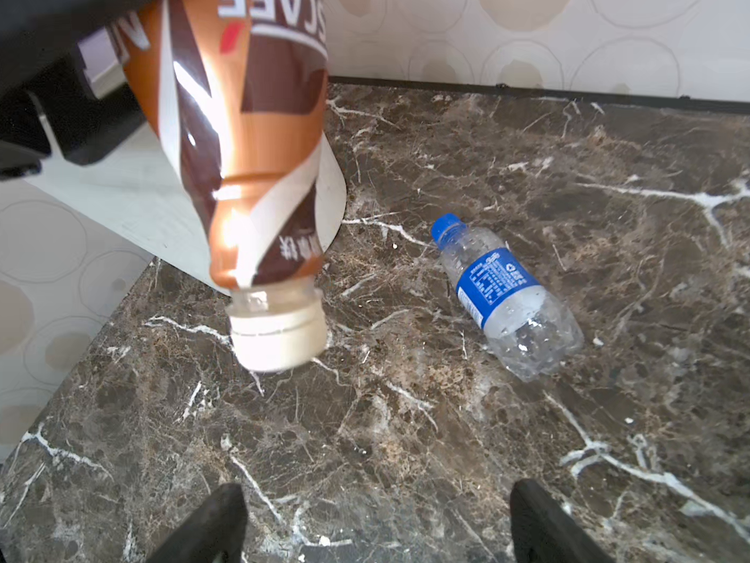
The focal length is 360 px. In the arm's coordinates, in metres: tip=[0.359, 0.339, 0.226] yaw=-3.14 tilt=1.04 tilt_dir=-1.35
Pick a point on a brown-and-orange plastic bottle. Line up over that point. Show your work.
Brown-and-orange plastic bottle: at (223, 55)
Where the gripper would land: (472, 511)
Gap right in the picture ≈ -0.013 m
Gap up in the picture ≈ 0.086 m
Picture right, in the arm's axes = (cos(yaw), sin(yaw)) = (cos(-3.14), sin(-3.14)) = (-1.000, -0.002)
Picture up, in the arm's axes = (-sin(yaw), cos(yaw)) = (0.002, -1.000)
Move = gap right × picture right + gap up × picture up = -0.013 × (-1.000, -0.002) + 0.086 × (0.002, -1.000) = (0.013, -0.086) m
Goal = tip + move = (0.359, 0.339) + (0.013, -0.086) = (0.372, 0.253) m
Length of the move = √(0.013² + (-0.086)²) = 0.087 m
Lined up before moving (within 0.02 m)? 0.087 ≥ 0.02, so no
